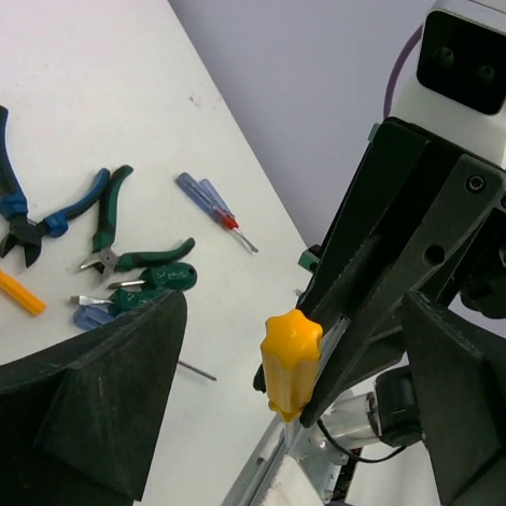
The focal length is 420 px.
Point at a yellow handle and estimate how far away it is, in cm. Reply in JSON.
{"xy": [290, 361], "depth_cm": 11.9}
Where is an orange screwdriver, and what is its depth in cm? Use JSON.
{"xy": [15, 292], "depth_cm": 32.0}
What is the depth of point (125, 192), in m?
0.467
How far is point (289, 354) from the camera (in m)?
0.119
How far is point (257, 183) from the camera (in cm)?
73.9
